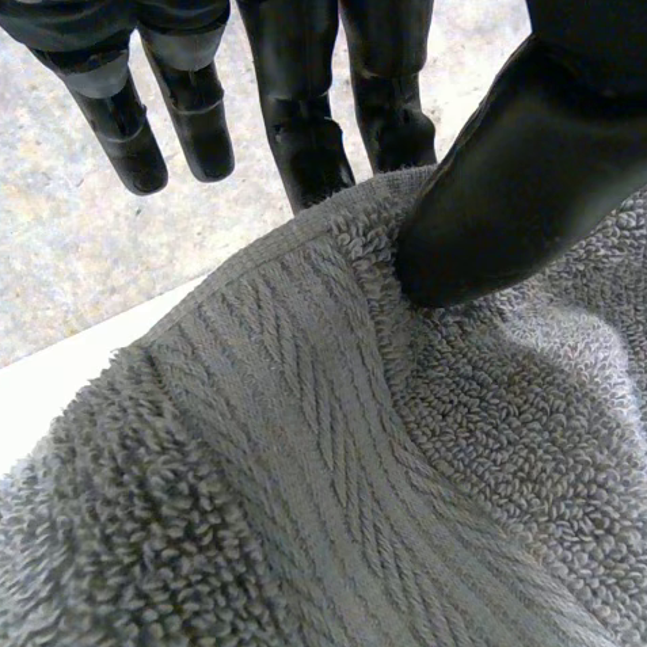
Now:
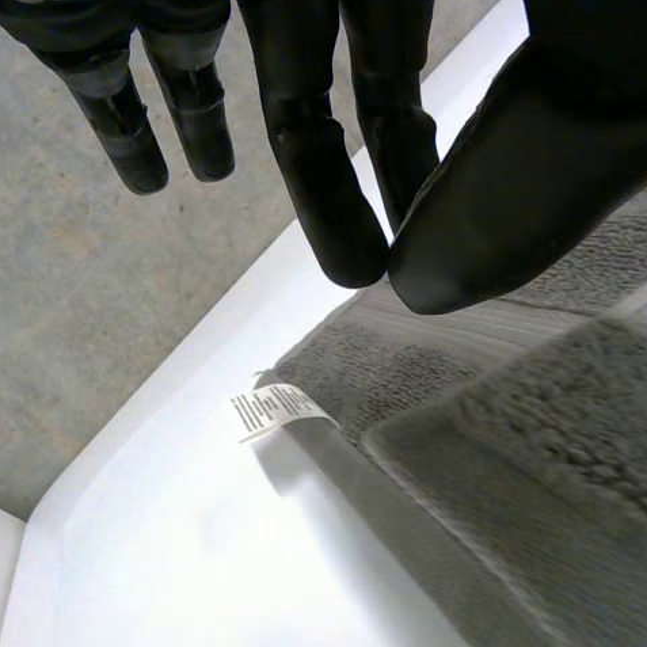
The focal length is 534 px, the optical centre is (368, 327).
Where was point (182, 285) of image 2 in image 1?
[110, 279]
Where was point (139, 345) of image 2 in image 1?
[46, 317]
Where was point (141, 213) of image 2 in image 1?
[98, 202]
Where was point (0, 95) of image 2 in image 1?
[10, 55]
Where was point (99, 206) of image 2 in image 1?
[61, 182]
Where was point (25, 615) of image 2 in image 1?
out of view
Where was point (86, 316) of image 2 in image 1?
[5, 273]
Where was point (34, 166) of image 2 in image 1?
[15, 126]
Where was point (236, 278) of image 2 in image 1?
[164, 291]
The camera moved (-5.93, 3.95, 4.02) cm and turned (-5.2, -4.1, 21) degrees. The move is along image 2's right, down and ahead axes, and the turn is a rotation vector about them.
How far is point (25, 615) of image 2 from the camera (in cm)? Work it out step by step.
Match in image 1: out of view, so can't triangulate
Depth ≈ 37.6 cm
